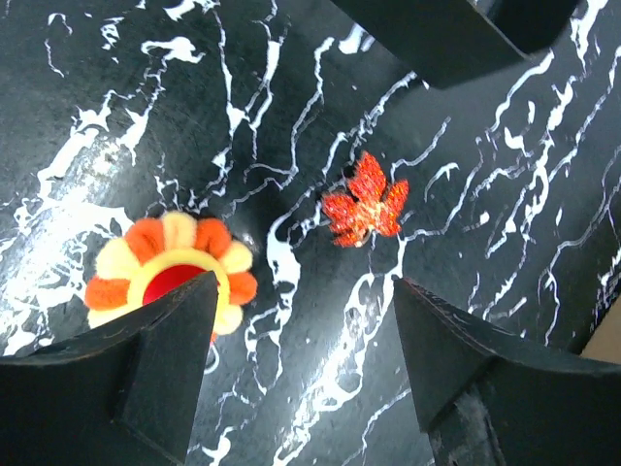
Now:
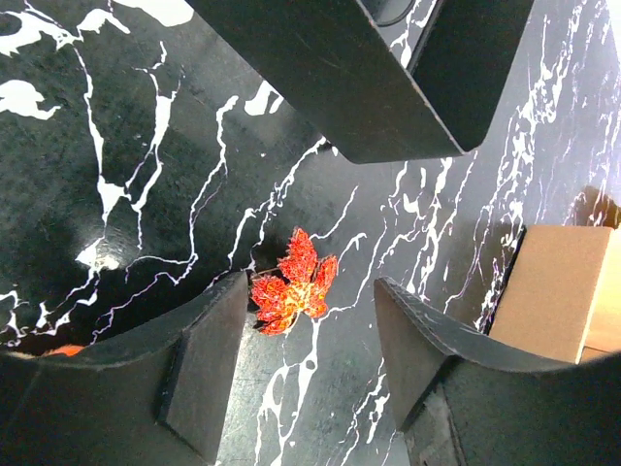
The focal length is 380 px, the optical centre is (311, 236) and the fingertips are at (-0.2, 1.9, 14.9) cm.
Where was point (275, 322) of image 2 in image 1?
[346, 235]
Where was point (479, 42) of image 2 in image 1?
out of view
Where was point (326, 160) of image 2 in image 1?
[417, 94]
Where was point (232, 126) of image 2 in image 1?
[328, 64]
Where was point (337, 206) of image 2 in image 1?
[426, 135]
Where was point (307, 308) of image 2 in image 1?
[378, 226]
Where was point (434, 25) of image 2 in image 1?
out of view
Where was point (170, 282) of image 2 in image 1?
[276, 187]
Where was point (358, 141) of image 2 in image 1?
[431, 62]
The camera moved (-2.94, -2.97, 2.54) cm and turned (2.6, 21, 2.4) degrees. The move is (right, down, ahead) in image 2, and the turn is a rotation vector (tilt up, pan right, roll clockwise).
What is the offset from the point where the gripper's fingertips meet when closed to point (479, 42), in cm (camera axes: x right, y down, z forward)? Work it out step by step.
In image 1: out of view, so can't triangulate
Estimated depth ≈ 15.1 cm
Right of the camera ≈ 6.8 cm
Down from the camera ≈ -7.8 cm
Offset = (right, down, depth) - fingertips = (6.8, -7.8, 15.1) - (-0.2, 1.9, 14.9) = (7.0, -9.7, 0.2) cm
Would the fingertips close on that exact spot? no
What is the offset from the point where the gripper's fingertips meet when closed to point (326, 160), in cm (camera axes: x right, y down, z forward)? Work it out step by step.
In image 1: (417, 94)
Lens distortion: small
Without the rotation = (417, 94) rotated by (-2.6, -21, -2.4) degrees = (269, 116)
Disparity in x = 269 - 326 = -57 px
Pixels from centre = 269 - 311 = -42 px
Depth = (focal length × move right - pixels from centre × move ahead) / disparity = (380 × (-2.94) - (-42) × 2.54) / (-57) = (-1117.2 - (-106.68)) / (-57) = -1010.52 / (-57) = 17.7 cm
Right of the camera = (x - centre x) × depth / focal length = (326 - 311) × 17.7 / 380 = 0.7 cm
Down from the camera = (y - centre y) × depth / focal length = (160 - 236) × 17.7 / 380 = -3.5 cm
Offset = (right, down, depth) - fingertips = (0.7, -3.5, 17.7) - (-0.2, 1.9, 14.9) = (0.9, -5.4, 2.8) cm
Would the fingertips close on that exact spot? no
